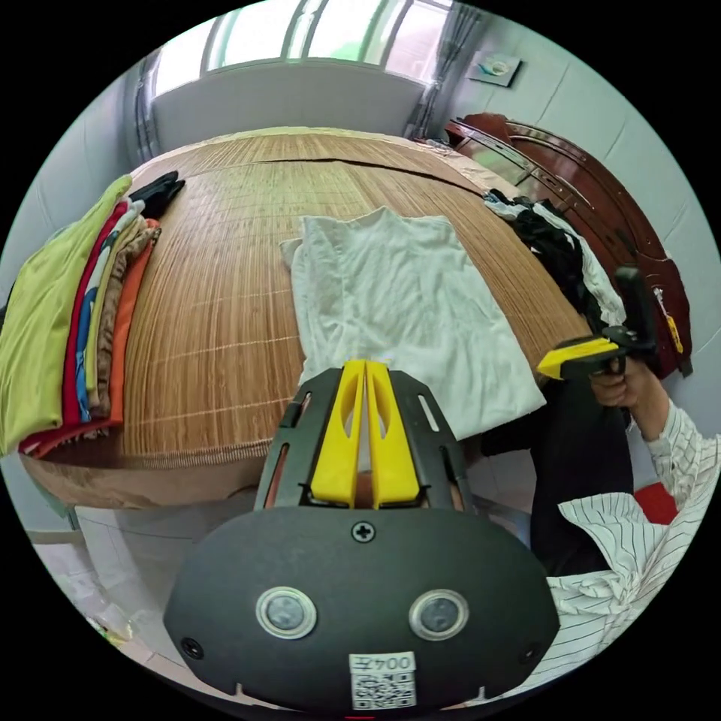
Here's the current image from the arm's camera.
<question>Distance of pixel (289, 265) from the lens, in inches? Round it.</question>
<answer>19 inches</answer>
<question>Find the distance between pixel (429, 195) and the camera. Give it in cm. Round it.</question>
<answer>95 centimeters</answer>
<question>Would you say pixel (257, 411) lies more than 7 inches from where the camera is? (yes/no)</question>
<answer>yes</answer>
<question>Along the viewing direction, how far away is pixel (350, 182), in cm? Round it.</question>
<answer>81 centimeters</answer>
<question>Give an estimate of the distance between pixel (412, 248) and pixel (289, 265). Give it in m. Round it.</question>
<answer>0.39 meters</answer>
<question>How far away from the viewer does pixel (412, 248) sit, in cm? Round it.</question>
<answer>61 centimeters</answer>
